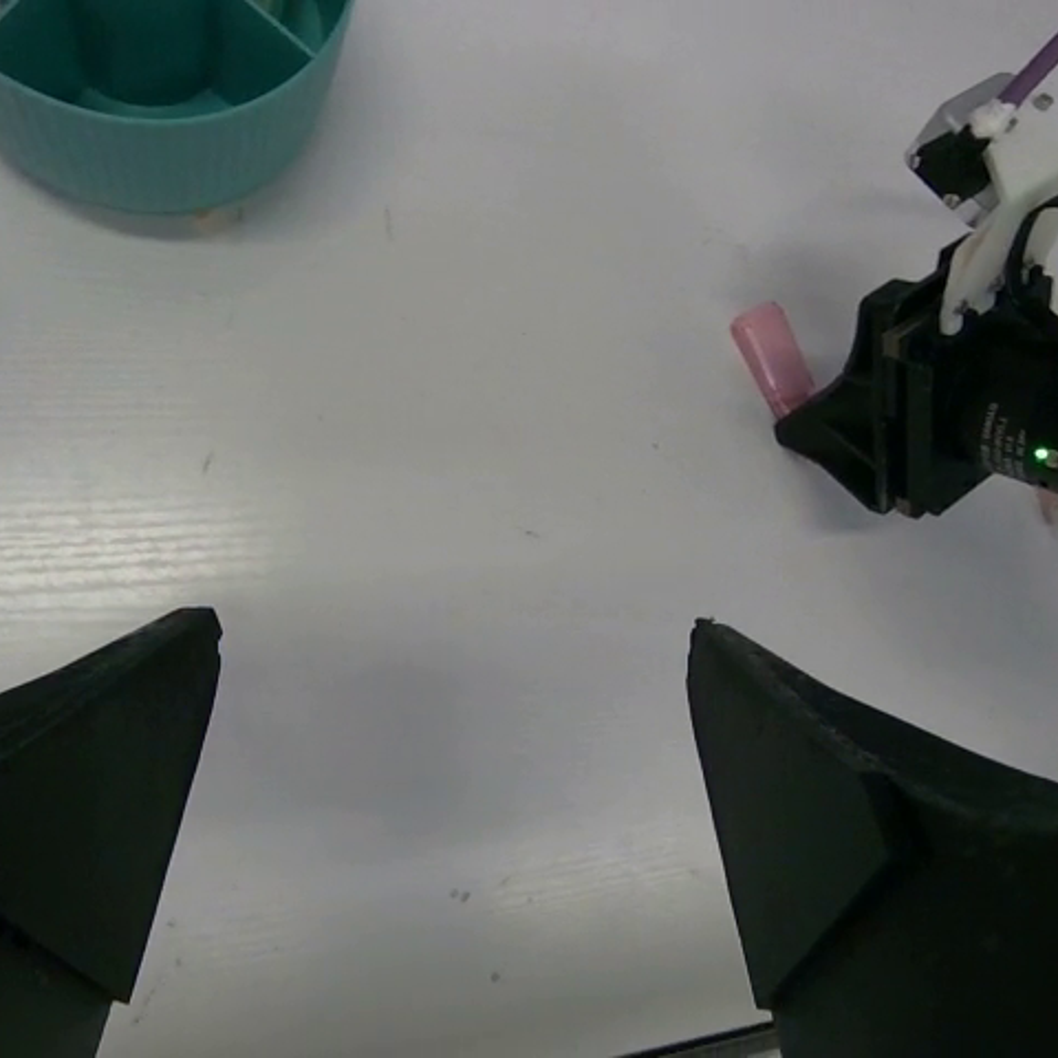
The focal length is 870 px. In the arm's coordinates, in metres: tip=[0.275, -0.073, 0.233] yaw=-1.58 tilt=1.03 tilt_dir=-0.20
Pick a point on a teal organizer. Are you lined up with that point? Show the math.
Teal organizer: at (131, 168)
Where the gripper would land, going straight down: (301, 635)
Error right in the picture ≈ -0.070 m
Error up in the picture ≈ 0.157 m
Picture right, in the arm's axes = (cos(yaw), sin(yaw)) = (cos(-1.58), sin(-1.58)) = (-0.009, -1.000)
Picture up, in the arm's axes = (-sin(yaw), cos(yaw)) = (1.000, -0.009)
Move = error right × picture right + error up × picture up = -0.070 × (-0.009, -1.000) + 0.157 × (1.000, -0.009) = (0.158, 0.069) m
New position = tip + move = (0.275, -0.073) + (0.158, 0.069) = (0.433, -0.004) m
Length of the move = √(0.158² + 0.069²) = 0.172 m
Lined up (within 0.02 m)? 0.172 ≥ 0.02, so no
